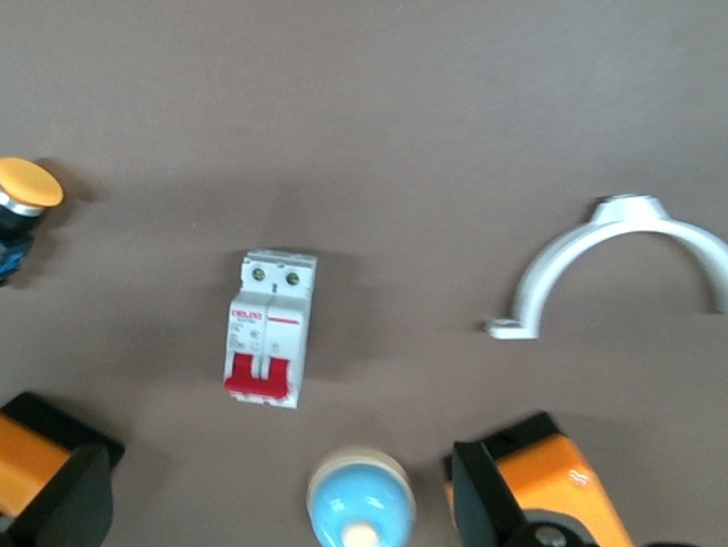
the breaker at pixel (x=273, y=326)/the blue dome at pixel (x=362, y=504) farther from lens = the blue dome
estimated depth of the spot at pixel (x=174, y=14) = 0.307 m
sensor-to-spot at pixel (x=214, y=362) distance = 0.354 m
